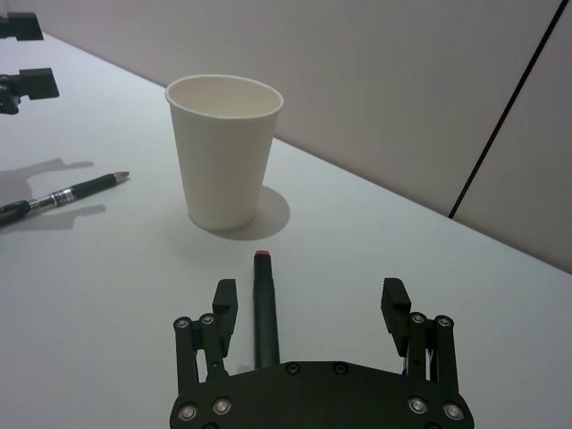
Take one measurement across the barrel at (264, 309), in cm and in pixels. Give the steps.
Actual span ~ 1.5 cm
Edge pixels: (253, 309), (276, 309)
Apparent span = 276 - 253 = 23 px
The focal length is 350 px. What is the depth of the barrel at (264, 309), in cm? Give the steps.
Depth = focal length * actual span / apparent span = 350 * 1.5 / 23 = 22.8 cm
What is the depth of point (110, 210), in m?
0.314
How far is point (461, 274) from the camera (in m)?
0.320
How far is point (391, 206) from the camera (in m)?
0.392
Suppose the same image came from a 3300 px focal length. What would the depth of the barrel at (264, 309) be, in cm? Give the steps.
Depth = focal length * actual span / apparent span = 3300 * 1.5 / 23 = 215.2 cm
